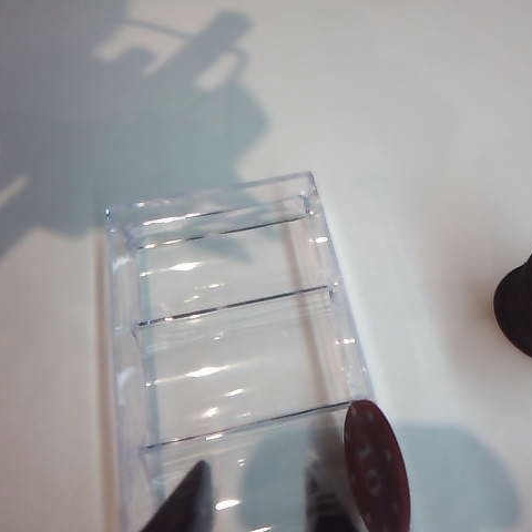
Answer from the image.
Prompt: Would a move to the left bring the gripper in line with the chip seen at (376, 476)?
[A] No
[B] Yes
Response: A

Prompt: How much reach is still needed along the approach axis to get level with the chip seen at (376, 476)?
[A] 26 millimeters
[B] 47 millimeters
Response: A

